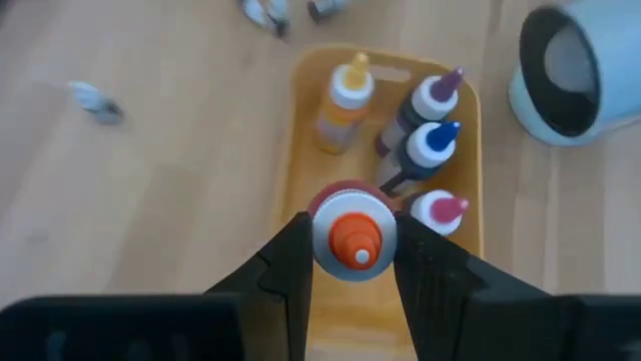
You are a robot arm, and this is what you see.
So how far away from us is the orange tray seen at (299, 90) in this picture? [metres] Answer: About 0.27 metres from the camera.
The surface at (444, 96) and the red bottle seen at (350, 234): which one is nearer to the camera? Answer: It's the red bottle seen at (350, 234).
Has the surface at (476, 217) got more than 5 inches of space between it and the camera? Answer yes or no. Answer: Yes
